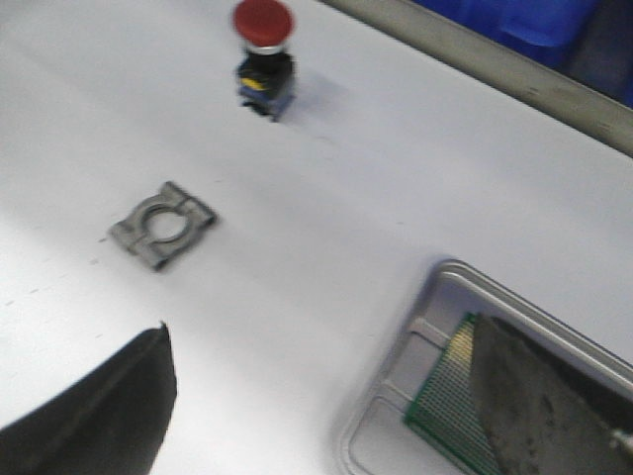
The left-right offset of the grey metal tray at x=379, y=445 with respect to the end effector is 3 cm right.
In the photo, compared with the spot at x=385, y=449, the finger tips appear higher.
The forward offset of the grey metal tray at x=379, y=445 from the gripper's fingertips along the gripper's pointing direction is 11 cm.
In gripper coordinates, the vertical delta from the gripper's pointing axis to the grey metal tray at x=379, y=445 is 13 cm down.
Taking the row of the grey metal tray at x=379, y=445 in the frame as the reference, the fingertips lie above it.
